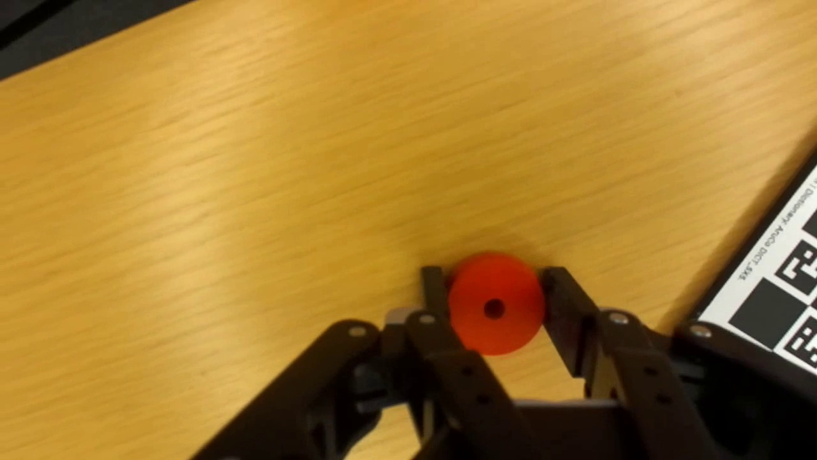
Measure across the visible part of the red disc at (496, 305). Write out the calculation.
True size ≈ 3.5 cm
Edges: (496, 253), (496, 354)
Apparent size = 354 − 253 = 101 px
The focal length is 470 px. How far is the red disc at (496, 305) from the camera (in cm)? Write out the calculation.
Distance = focal length × true size ÷ apparent size = 470 × 3.5 ÷ 101 = 16.3 cm
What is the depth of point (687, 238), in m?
0.168
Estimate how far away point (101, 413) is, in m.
0.179
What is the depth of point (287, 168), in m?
0.161
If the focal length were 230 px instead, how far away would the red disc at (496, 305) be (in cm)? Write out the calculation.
Distance = focal length × true size ÷ apparent size = 230 × 3.5 ÷ 101 = 8.0 cm
